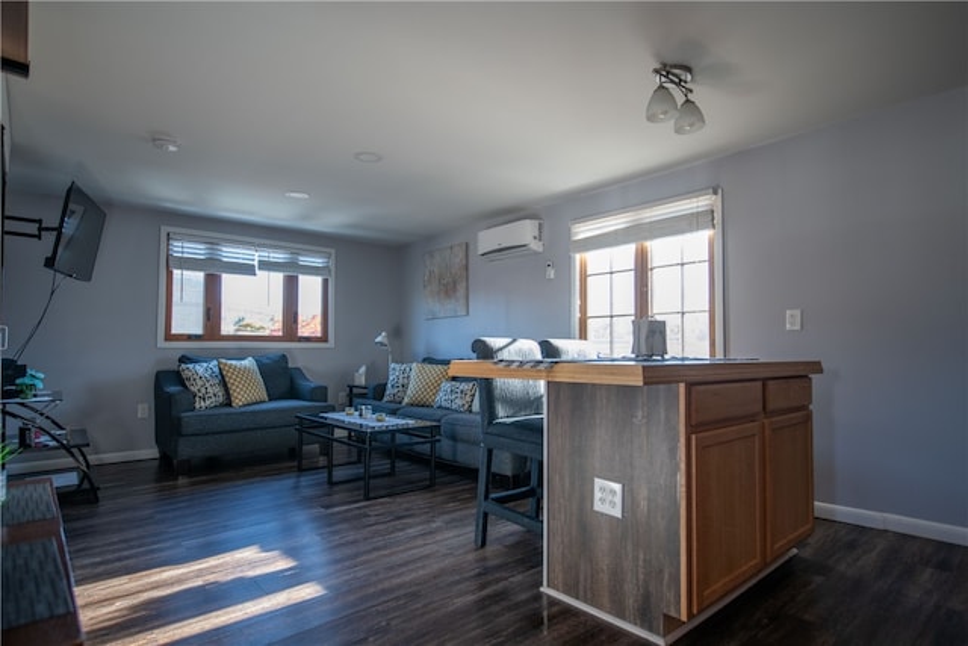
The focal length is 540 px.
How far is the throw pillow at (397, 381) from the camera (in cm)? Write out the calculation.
Edges: (402, 363), (394, 403)
Physical size ≈ 38.5 cm
Apparent size = √((402 − 394)² + (403 − 363)²) = 41 px
Distance from the camera = focal length × physical size / apparent size = 540 × 38.5 / 41 = 507.1 cm
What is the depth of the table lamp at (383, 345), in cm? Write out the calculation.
Edges: (379, 332), (388, 366)
Physical size ≈ 35.4 cm
Apparent size = √((388 − 379)² + (366 − 332)²) = 35 px
Distance from the camera = focal length × physical size / apparent size = 540 × 35.4 / 35 = 546.2 cm
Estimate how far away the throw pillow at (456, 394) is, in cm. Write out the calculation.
Edges: (435, 400), (477, 400)
Physical size ≈ 34.7 cm
Apparent size = 477 − 435 = 42 px
Distance from the camera = focal length × physical size / apparent size = 540 × 34.7 / 42 = 446.1 cm
